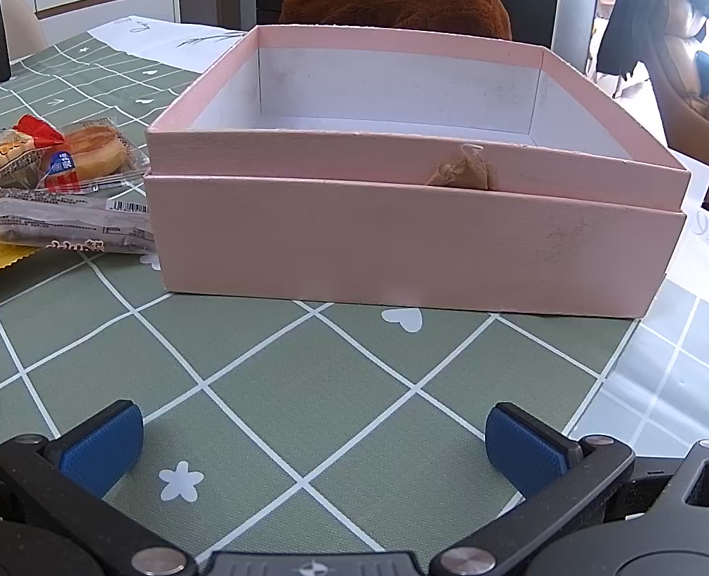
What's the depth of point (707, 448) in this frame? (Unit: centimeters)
7.9
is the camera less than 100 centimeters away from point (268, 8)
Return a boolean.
false
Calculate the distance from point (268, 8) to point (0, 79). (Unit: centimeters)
194.0
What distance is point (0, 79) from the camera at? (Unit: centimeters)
46.9
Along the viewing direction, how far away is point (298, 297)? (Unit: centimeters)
20.5
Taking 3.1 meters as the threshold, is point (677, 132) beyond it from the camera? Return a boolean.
false
